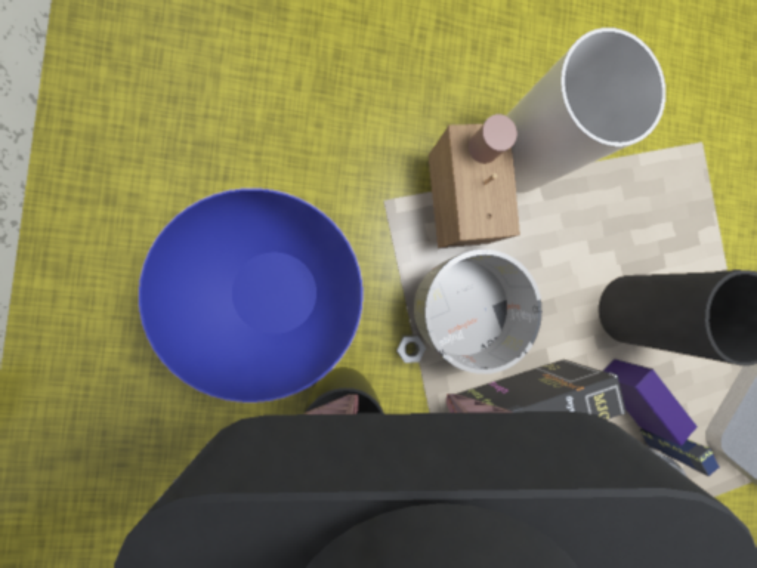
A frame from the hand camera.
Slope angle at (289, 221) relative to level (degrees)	57 deg
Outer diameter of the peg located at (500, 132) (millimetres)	29 mm
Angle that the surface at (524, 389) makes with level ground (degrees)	90 deg
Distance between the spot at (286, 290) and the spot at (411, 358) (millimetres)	146 mm
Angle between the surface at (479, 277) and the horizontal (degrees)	0 deg
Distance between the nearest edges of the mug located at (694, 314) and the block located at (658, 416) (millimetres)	21 mm
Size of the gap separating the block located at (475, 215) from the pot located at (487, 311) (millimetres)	10 mm
